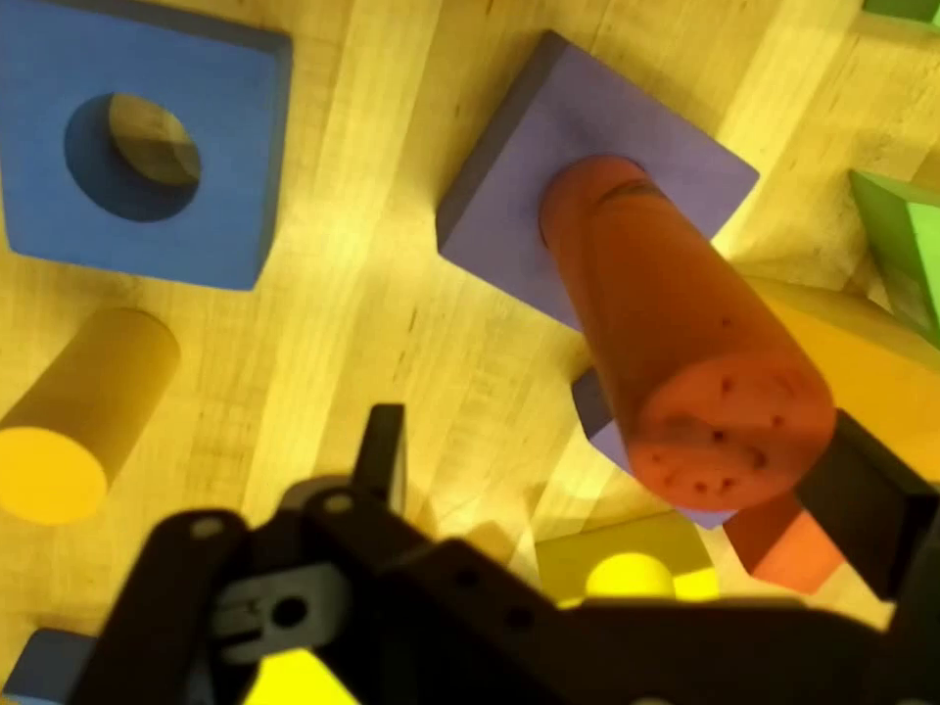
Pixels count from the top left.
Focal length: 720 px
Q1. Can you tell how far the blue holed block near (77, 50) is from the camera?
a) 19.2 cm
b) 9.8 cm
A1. a)

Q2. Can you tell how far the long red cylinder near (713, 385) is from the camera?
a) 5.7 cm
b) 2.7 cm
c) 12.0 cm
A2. c)

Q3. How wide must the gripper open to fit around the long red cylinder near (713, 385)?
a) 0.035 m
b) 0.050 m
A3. a)

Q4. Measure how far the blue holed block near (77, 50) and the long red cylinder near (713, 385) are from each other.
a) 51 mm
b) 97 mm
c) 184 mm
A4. c)

